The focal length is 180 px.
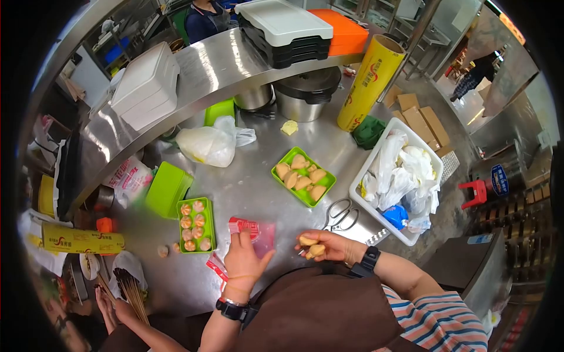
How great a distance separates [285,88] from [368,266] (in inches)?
20.04

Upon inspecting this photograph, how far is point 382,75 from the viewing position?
33.5cm

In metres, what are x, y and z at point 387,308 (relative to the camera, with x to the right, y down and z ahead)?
(0.133, 0.167, 0.178)

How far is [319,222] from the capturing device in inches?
20.89

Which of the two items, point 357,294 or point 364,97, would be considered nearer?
point 357,294

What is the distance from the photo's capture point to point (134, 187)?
0.464 meters

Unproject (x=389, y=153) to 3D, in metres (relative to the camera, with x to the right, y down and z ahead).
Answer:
(0.294, -0.098, 0.475)

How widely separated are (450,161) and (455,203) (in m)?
0.562

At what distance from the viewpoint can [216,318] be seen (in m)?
0.283

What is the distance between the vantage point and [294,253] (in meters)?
0.513

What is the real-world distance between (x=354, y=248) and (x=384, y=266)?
86mm

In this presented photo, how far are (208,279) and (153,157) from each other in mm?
515

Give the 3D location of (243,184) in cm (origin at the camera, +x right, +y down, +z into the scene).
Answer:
(-14.6, -0.4, 54.8)

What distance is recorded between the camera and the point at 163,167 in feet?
1.610

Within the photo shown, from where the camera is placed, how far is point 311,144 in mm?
687

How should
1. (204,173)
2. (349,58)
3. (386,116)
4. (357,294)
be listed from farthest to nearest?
(386,116) > (204,173) > (349,58) > (357,294)

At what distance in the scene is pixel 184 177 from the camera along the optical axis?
0.496 m

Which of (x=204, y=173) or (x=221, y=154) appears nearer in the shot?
(x=221, y=154)

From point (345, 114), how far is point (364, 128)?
0.087m

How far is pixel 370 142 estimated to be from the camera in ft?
1.883

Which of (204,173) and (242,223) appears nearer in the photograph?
(242,223)

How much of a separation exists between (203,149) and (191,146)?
45 mm

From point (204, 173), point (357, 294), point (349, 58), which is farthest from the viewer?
point (204, 173)
